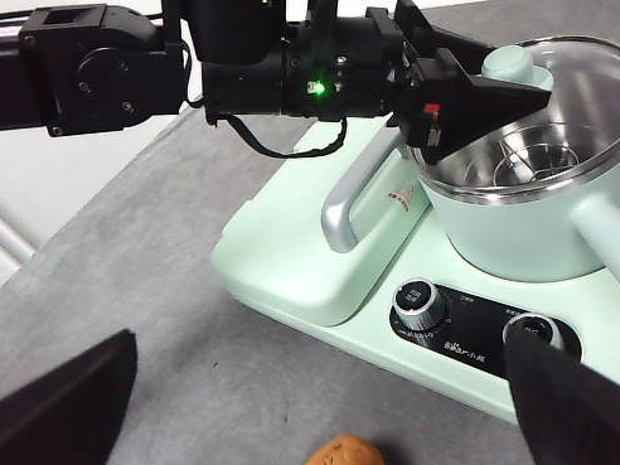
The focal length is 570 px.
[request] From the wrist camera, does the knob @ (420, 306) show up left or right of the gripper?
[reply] Right
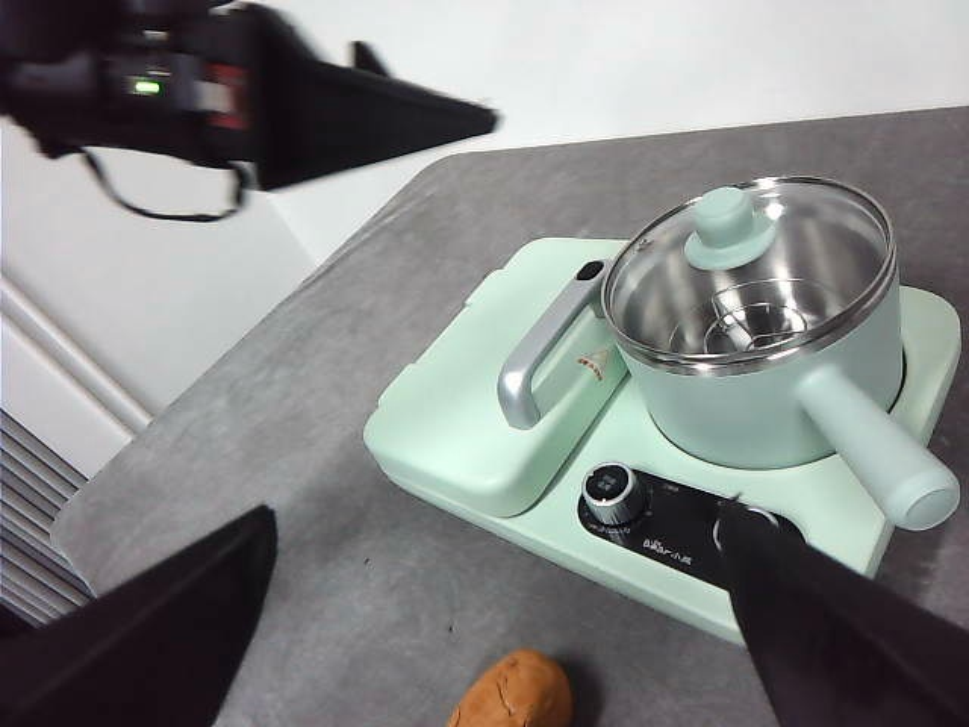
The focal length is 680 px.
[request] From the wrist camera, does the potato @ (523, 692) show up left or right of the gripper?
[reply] Right
